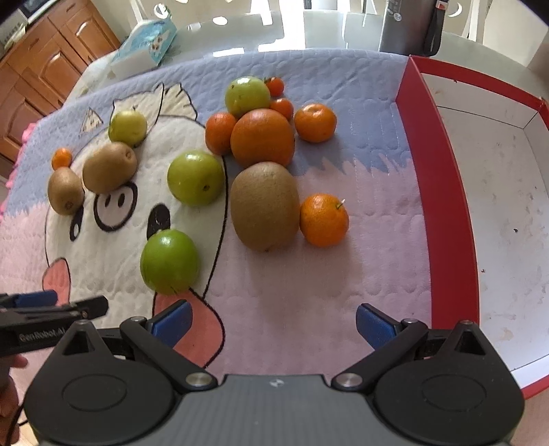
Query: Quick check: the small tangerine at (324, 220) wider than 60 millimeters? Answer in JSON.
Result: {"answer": false}
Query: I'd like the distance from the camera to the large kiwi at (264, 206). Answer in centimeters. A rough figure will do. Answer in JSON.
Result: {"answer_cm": 17}
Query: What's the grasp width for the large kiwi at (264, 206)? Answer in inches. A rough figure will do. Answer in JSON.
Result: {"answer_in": 2}
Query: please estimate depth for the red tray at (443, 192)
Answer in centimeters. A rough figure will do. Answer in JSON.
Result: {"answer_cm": 16}
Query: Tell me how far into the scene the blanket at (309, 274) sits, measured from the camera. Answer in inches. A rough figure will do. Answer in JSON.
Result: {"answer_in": 8}
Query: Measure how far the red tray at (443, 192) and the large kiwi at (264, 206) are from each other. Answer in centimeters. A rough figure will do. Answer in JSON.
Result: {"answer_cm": 13}
